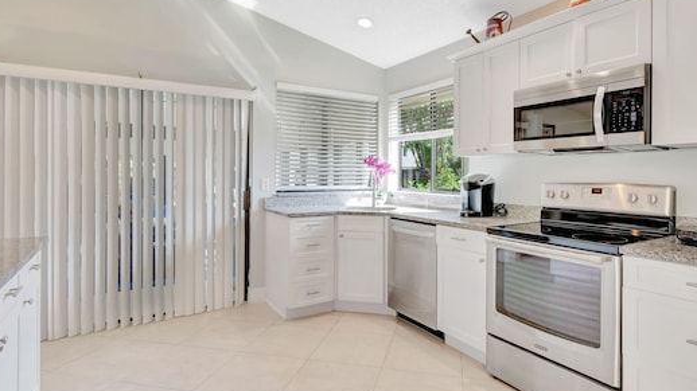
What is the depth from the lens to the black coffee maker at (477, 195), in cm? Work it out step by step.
Opposite edges: (478, 173), (478, 216)
True size across the view ≈ 33.0 cm
Size in the image = 216 - 173 = 43 px
Focal length ≈ 380 px
Depth = focal length × true size / size in the image = 380 × 33.0 / 43 = 291.6 cm
